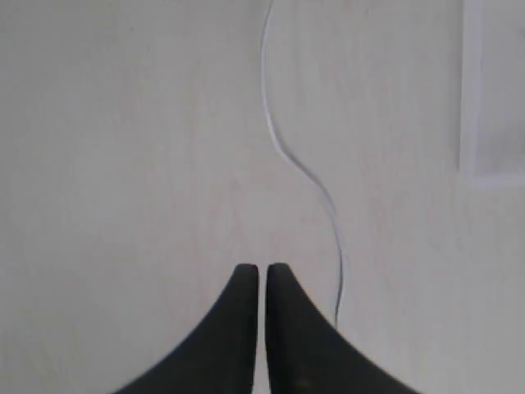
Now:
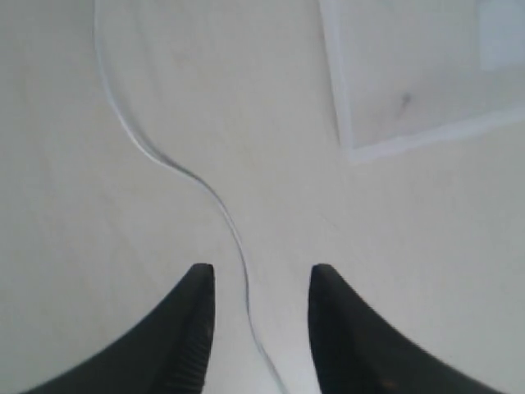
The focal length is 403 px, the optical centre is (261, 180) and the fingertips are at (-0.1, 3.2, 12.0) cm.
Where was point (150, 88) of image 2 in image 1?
[291, 91]
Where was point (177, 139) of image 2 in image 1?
[304, 140]
